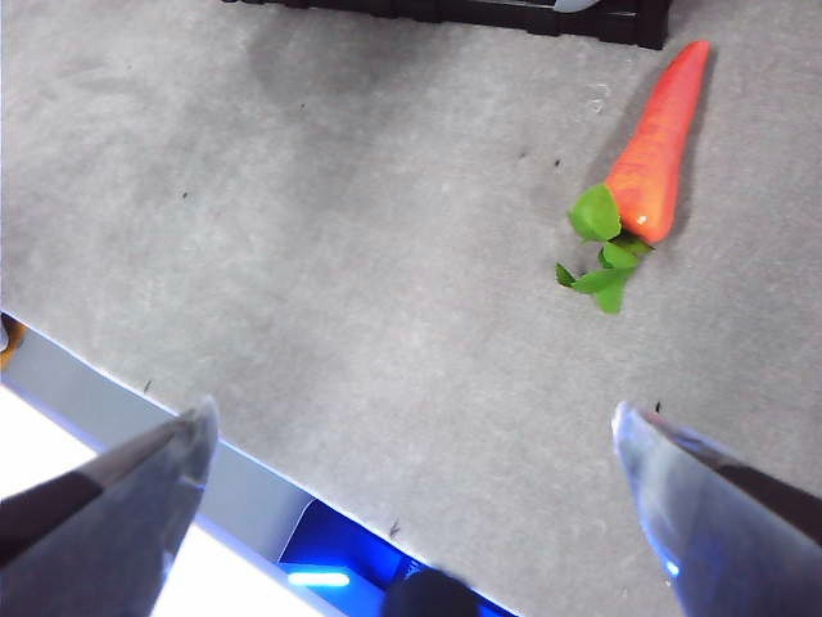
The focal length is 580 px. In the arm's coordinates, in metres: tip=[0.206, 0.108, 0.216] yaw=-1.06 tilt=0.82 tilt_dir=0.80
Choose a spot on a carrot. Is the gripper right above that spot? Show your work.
Carrot: at (644, 179)
Where the gripper would land: (530, 500)
Offset right in the image ≈ 0.078 m
Offset up in the image ≈ 0.162 m
Image right, in the arm's axes = (cos(yaw), sin(yaw)) = (cos(-1.06), sin(-1.06)) = (0.489, -0.872)
Image up, in the arm's axes = (-sin(yaw), cos(yaw)) = (0.872, 0.489)
Move = offset right × image right + offset up × image up = 0.078 × (0.489, -0.872) + 0.162 × (0.872, 0.489) = (0.179, 0.011) m
Target = tip + move = (0.206, 0.108) + (0.179, 0.011) = (0.385, 0.119) m
Length of the move = √(0.179² + 0.011²) = 0.179 m
Lined up (within 0.02 m)? 0.179 ≥ 0.02, so no
